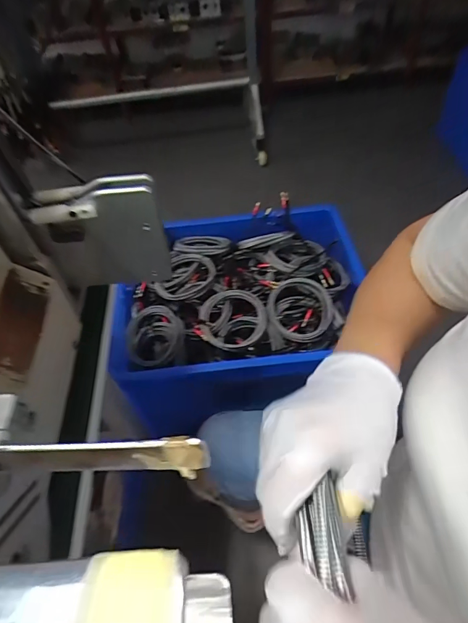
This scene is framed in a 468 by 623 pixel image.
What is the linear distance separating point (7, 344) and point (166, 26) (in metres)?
2.038

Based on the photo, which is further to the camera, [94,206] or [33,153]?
[33,153]

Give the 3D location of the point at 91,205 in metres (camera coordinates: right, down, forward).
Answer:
(-0.124, -0.093, 0.348)

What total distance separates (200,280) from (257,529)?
1.935 feet

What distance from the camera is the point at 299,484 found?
0.218 metres

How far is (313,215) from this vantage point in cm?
107.1

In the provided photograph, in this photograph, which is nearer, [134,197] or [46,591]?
[46,591]

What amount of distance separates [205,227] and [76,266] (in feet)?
2.284

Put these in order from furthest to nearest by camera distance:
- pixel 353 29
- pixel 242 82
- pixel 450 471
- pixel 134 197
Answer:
pixel 353 29
pixel 242 82
pixel 134 197
pixel 450 471

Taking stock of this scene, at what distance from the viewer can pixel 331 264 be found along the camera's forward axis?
101.5 centimetres

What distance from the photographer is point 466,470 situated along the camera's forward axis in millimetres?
214

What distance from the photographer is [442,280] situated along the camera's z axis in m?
0.319

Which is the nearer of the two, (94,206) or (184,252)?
(94,206)

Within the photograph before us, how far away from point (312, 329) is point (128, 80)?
1.941 m

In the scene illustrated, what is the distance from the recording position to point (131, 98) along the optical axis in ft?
5.582

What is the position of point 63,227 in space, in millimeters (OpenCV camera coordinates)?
(-155, -76, 362)

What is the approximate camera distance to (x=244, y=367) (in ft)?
2.649

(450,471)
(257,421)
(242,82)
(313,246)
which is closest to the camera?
(450,471)

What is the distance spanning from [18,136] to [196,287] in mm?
1333

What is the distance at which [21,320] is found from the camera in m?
0.336

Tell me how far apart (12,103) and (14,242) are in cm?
169.8

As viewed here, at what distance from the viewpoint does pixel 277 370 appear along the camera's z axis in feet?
2.759

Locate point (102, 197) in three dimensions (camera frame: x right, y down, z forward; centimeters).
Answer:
(-11.4, -9.9, 34.4)
